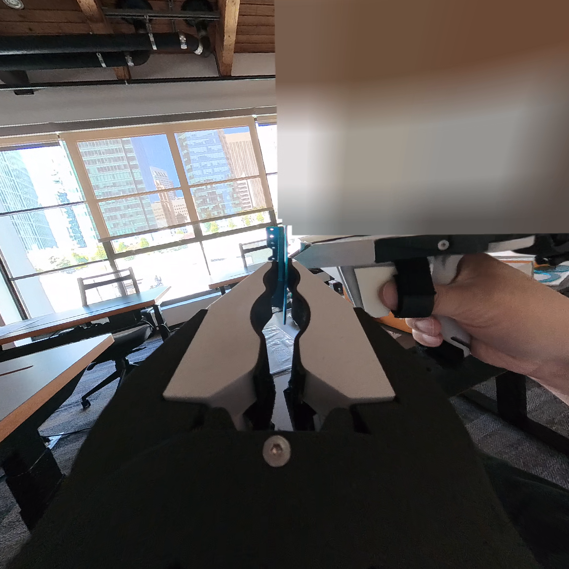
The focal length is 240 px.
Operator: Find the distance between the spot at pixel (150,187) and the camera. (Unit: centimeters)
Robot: The spot at pixel (150,187) lies at roughly 340.0 centimeters from the camera.
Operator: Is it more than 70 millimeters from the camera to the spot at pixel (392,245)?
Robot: Yes.
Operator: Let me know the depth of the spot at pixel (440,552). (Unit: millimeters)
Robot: From where the picture was taken, the spot at pixel (440,552) is about 38 millimeters away.
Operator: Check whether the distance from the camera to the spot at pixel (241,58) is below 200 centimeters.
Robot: No.
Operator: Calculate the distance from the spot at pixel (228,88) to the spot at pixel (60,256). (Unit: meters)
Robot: Taking depth into account, the spot at pixel (228,88) and the spot at pixel (60,256) are 3.225 meters apart.
